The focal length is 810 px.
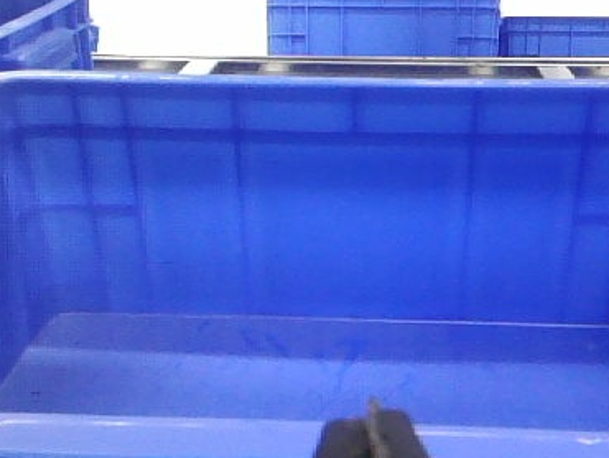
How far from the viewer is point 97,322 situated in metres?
0.54

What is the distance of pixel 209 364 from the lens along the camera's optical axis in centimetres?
49.2

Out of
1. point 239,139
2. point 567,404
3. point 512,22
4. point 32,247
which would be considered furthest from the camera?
point 512,22

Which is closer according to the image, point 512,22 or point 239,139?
point 239,139

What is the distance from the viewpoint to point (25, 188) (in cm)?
50.2

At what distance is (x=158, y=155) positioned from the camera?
49.3cm

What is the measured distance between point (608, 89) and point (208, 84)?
22.7 cm

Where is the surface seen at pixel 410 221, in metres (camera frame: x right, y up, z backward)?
(0.065, 0.005, -0.497)

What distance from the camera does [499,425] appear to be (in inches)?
17.11

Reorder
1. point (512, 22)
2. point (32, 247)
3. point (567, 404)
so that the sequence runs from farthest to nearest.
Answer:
1. point (512, 22)
2. point (32, 247)
3. point (567, 404)

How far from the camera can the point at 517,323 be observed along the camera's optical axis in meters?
0.52

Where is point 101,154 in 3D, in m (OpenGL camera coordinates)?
(-0.121, 0.045, -0.496)

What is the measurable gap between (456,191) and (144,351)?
21.5 cm

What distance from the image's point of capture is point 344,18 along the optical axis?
1.51m

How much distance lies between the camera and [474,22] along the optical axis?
1486mm

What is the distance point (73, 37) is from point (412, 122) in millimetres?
386

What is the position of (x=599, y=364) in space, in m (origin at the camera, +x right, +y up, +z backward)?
(0.179, -0.082, -0.480)

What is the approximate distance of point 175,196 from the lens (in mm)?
503

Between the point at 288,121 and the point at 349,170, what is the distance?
47 mm

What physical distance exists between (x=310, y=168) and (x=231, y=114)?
0.06m

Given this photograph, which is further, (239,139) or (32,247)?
(32,247)

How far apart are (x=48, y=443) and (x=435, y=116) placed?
1.083ft
